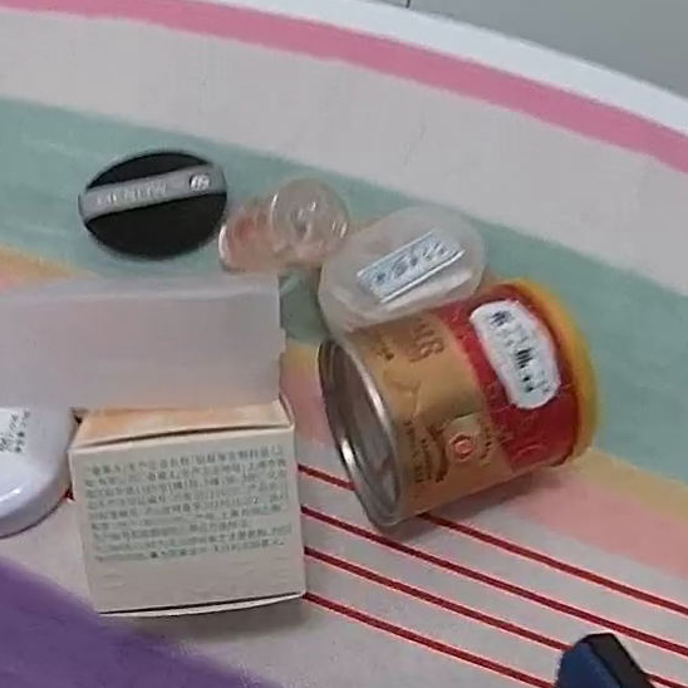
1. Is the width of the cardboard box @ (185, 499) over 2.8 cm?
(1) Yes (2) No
(1)
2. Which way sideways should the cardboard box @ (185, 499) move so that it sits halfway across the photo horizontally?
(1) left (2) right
(2)
